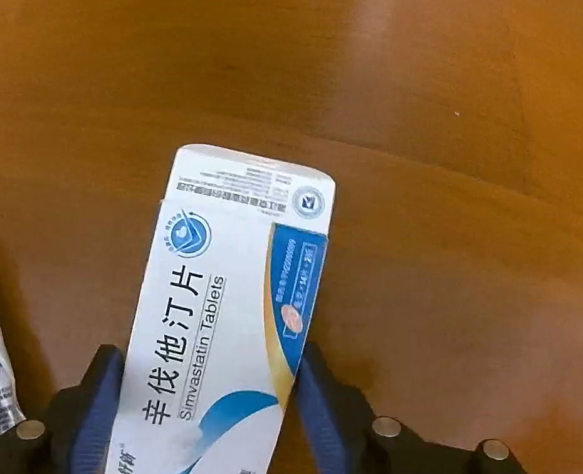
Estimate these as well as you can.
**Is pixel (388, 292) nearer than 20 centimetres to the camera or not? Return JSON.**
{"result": true}

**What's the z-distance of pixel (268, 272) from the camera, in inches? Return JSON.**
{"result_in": 4.3}

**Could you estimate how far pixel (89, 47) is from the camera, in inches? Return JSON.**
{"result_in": 5.1}

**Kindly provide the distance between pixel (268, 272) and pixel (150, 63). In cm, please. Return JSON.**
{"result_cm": 9.3}

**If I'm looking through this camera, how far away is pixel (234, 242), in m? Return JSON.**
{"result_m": 0.108}

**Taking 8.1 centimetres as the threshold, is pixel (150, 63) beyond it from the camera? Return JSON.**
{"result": true}

